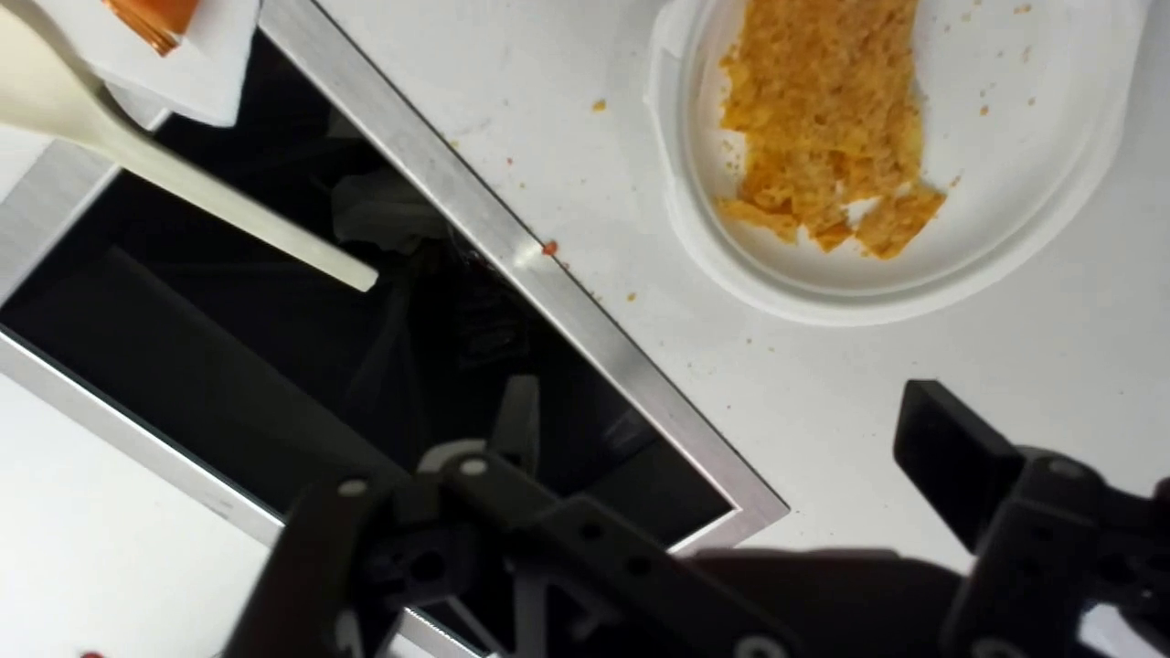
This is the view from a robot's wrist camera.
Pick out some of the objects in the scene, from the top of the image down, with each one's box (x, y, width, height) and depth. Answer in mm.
1. white plastic bowl: [647, 0, 503, 325]; 217 mm
2. white napkin: [35, 0, 225, 126]; 204 mm

